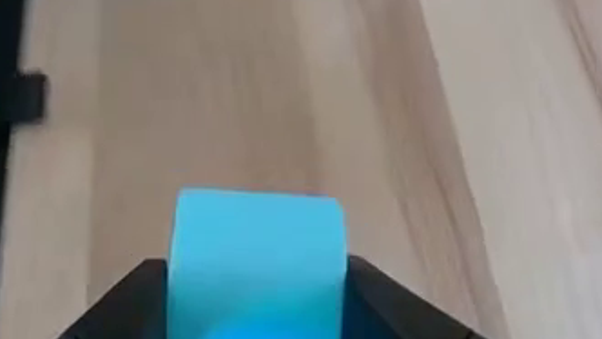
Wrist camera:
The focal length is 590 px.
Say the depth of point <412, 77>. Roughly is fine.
0.22 metres

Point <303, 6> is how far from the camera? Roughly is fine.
0.25 metres

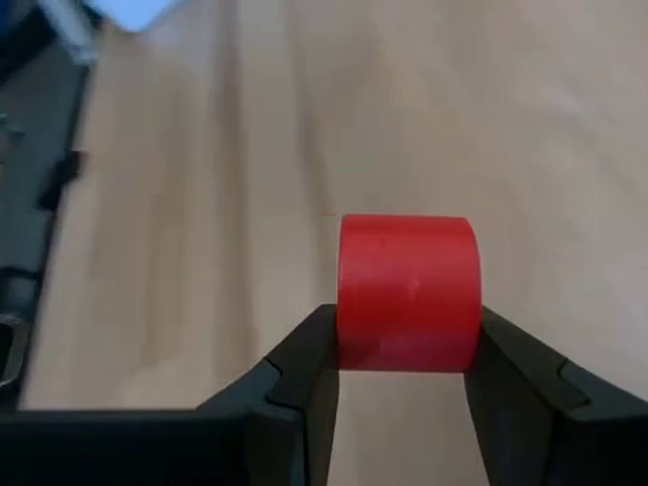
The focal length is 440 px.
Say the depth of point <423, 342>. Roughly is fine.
0.09 metres

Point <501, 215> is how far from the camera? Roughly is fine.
0.16 metres

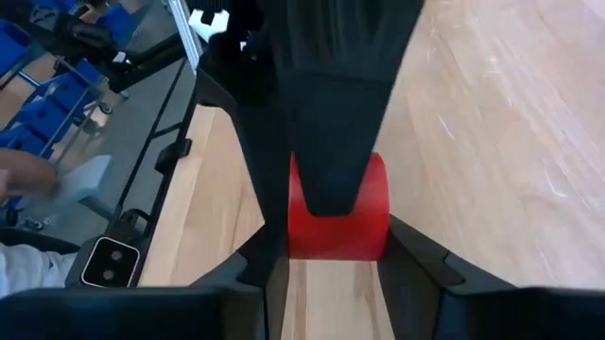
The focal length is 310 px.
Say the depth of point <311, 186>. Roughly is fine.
0.08 metres

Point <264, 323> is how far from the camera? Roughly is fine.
0.06 metres

